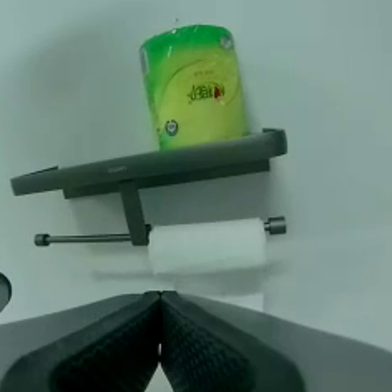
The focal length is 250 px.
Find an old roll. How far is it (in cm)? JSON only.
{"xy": [208, 244], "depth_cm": 21.5}
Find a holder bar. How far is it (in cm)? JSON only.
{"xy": [88, 238], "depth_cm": 26.7}
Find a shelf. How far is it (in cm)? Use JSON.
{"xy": [155, 167], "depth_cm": 21.1}
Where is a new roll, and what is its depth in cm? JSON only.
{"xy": [198, 88], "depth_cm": 20.1}
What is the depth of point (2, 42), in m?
0.357
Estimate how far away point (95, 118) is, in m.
0.326
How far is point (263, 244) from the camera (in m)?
0.205
